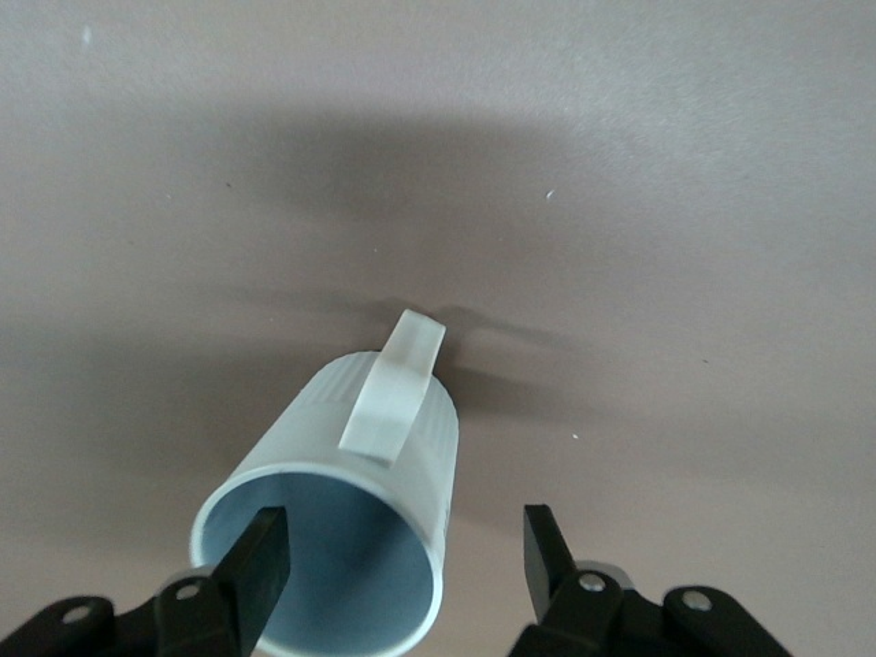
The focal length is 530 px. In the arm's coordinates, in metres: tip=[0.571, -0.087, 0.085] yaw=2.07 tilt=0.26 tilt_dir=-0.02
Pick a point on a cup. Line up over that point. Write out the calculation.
Cup: pixel (371, 479)
Going straight down, the gripper lands at: (439, 399)
Offset right in the picture ≈ -0.005 m
Offset up in the picture ≈ 0.028 m (measured parallel to the ground, though from here the point appears below the landing spot)
Picture right, in the arm's axes = (cos(yaw), sin(yaw)) = (cos(2.07), sin(2.07)) = (-0.479, 0.878)
Picture up, in the arm's axes = (-sin(yaw), cos(yaw)) = (-0.878, -0.479)
Move = offset right × picture right + offset up × picture up = -0.005 × (-0.479, 0.878) + 0.028 × (-0.878, -0.479) = (-0.022, -0.018) m
Goal = tip + move = (0.571, -0.087) + (-0.022, -0.018) = (0.549, -0.105) m
Length of the move = √((-0.022)² + (-0.018)²) = 0.028 m
Lined up already (within 0.02 m)? 0.028 ≥ 0.02, so no
